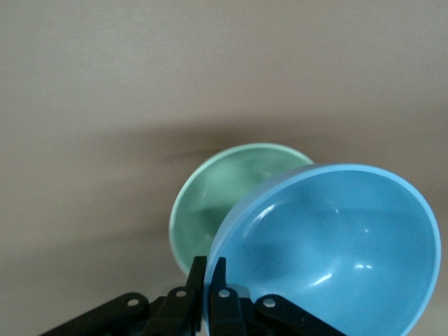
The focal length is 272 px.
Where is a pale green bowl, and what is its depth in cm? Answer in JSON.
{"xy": [218, 203], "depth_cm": 25.4}
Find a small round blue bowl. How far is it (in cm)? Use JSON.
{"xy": [329, 245], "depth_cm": 18.3}
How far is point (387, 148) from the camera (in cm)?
28.8
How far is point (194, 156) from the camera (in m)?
0.250
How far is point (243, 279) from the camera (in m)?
0.179
